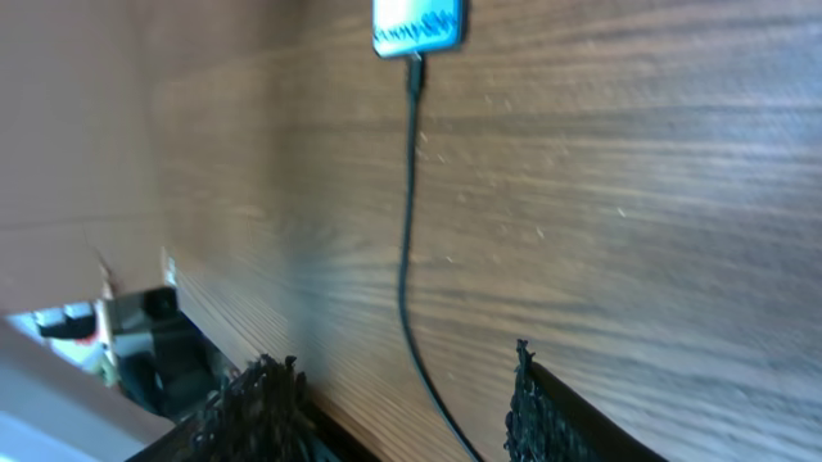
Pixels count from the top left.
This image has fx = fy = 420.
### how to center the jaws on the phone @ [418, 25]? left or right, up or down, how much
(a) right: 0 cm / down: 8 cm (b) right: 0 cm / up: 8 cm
b

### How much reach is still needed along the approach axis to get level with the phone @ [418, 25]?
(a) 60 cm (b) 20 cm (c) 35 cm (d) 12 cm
b

